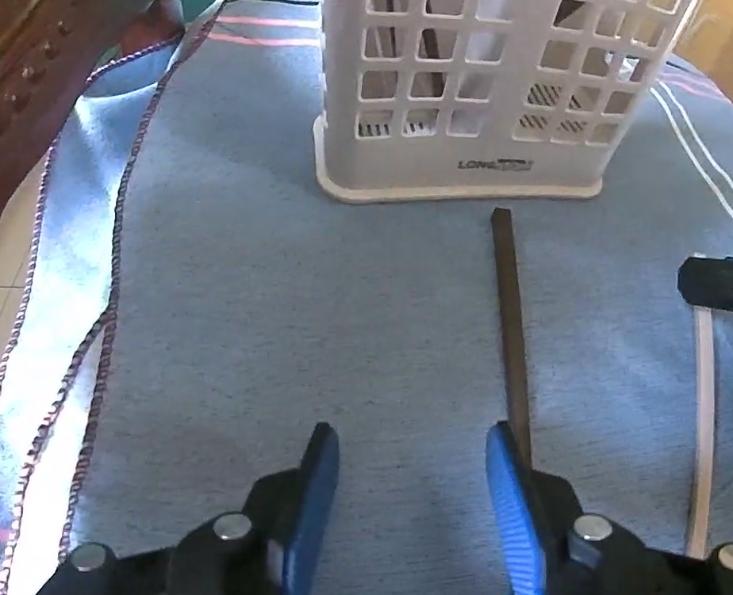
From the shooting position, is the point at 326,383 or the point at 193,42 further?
the point at 193,42

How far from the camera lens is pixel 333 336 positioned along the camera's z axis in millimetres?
149

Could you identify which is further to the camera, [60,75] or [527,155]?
[527,155]

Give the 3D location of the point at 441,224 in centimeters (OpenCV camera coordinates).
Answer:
(2.8, -2.8, 18.2)

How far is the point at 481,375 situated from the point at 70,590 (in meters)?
0.125

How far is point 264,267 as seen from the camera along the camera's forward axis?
0.160 meters

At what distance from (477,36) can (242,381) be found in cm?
12.7

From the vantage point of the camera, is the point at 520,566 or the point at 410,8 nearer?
the point at 520,566

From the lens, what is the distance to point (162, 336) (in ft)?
0.455

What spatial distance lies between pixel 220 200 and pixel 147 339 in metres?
0.062

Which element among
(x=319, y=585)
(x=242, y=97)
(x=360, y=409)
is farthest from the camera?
(x=242, y=97)

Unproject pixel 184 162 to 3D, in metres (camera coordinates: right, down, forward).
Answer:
(-0.073, -0.054, 0.180)

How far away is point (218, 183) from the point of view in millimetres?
178

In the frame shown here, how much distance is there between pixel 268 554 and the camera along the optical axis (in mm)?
73

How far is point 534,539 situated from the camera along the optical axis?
75mm

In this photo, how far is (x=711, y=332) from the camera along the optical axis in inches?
6.33

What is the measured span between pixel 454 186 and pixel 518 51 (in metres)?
0.062

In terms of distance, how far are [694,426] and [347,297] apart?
5.12 inches

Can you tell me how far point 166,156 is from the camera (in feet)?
0.589

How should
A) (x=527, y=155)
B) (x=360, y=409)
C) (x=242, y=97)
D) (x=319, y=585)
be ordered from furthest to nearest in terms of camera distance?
(x=242, y=97) > (x=527, y=155) > (x=360, y=409) > (x=319, y=585)

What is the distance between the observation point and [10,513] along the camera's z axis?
0.327 feet

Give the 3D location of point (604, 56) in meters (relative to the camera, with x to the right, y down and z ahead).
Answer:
(0.083, -0.088, 0.144)

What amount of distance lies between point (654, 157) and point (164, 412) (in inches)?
10.08
